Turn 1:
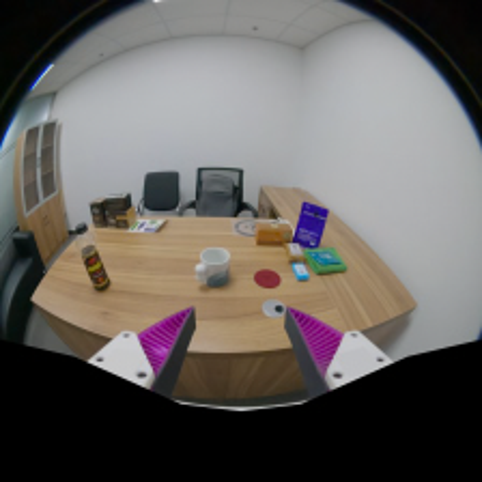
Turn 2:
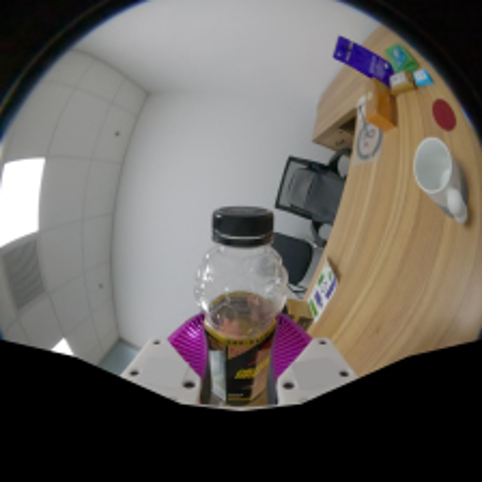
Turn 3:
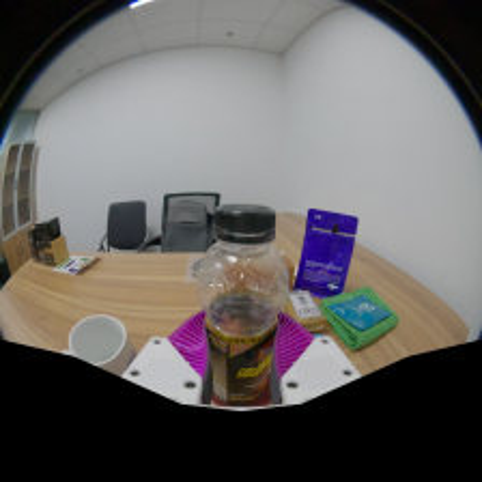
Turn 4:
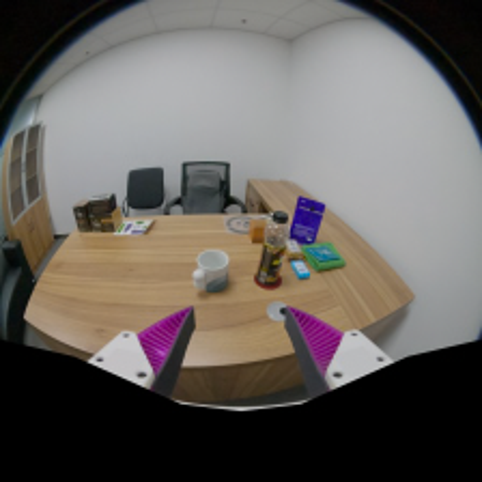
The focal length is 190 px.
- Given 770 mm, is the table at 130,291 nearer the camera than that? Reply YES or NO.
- YES
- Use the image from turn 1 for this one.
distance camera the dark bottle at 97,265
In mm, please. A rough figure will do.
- 443 mm
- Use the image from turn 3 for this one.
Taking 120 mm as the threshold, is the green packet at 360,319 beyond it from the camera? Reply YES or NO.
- YES
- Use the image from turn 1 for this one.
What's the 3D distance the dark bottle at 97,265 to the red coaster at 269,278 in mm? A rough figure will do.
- 567 mm
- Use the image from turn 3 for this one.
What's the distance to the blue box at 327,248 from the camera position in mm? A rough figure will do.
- 389 mm
